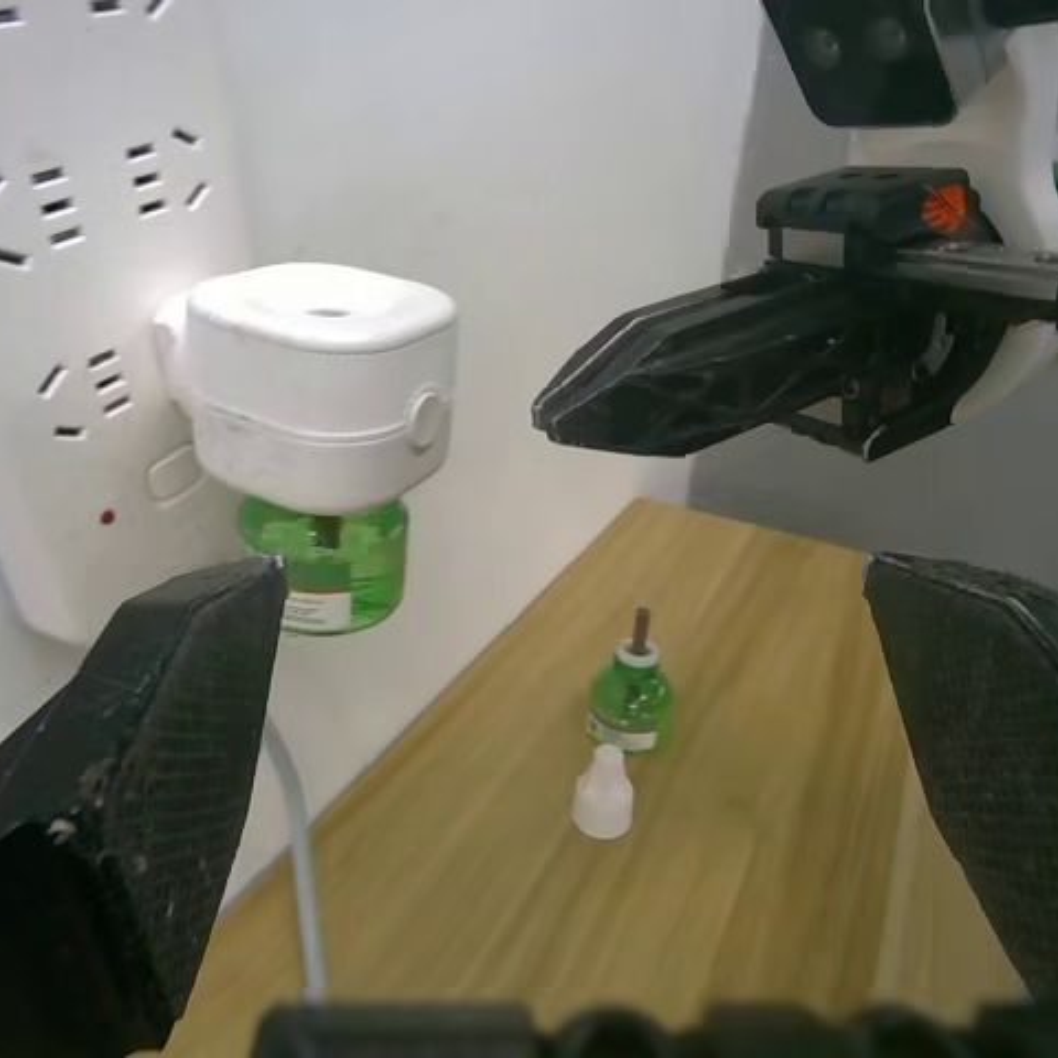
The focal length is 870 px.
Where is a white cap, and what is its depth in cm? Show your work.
Position in the image: (605, 799)
Endpoints: (603, 746), (603, 838)
Apparent size = 838 - 746 = 92 px
True size ~ 4.3 cm
Depth = focal length * true size / apparent size = 870 * 4.3 / 92 = 40.7 cm
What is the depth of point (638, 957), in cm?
34.0
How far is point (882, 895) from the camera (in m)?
0.37
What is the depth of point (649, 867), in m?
0.38
